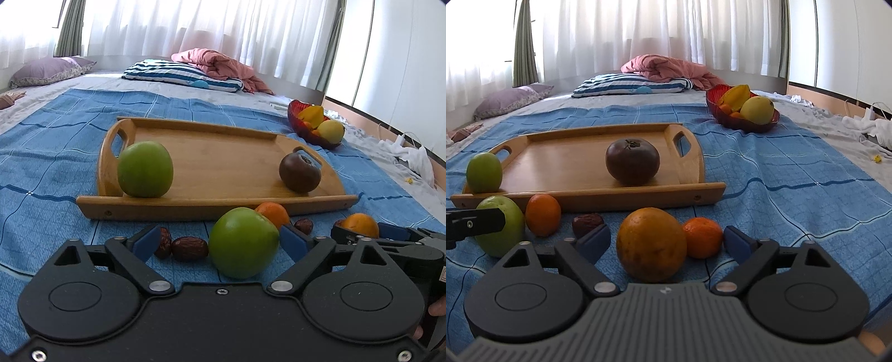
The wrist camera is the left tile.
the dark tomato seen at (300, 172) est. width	0.063 metres
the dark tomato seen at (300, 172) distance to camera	0.270 metres
